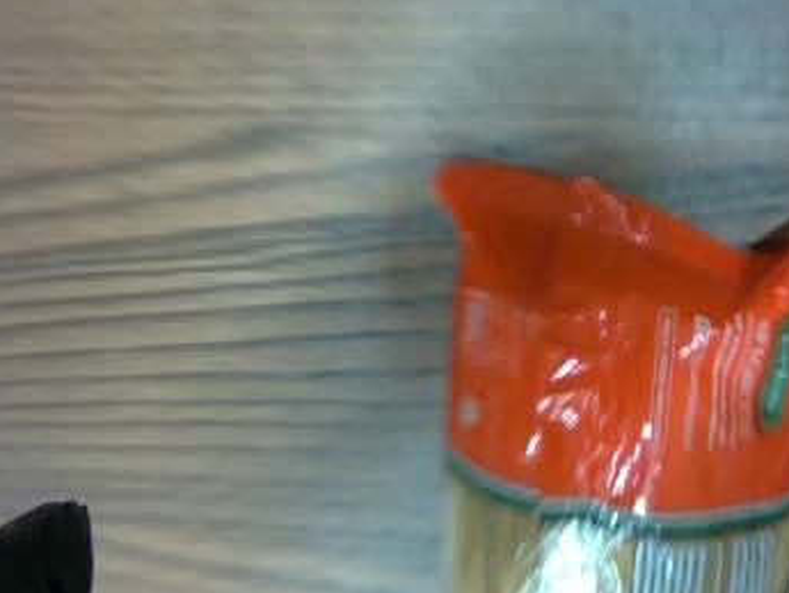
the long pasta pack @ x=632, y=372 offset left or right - 36 millimetres right
